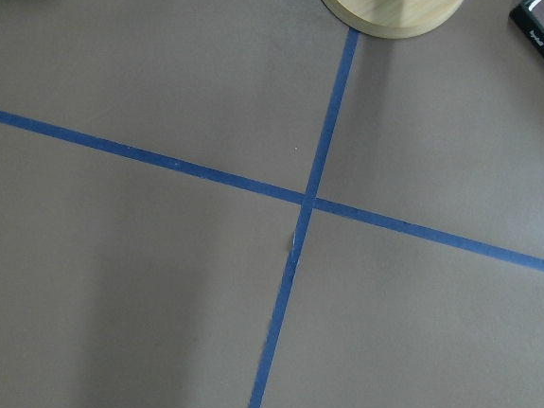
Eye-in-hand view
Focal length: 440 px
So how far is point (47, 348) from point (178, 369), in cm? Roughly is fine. 11 centimetres
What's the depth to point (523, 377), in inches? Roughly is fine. 15 inches
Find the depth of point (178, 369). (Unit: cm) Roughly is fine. 37 centimetres
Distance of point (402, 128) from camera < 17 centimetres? no
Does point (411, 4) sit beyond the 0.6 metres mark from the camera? no
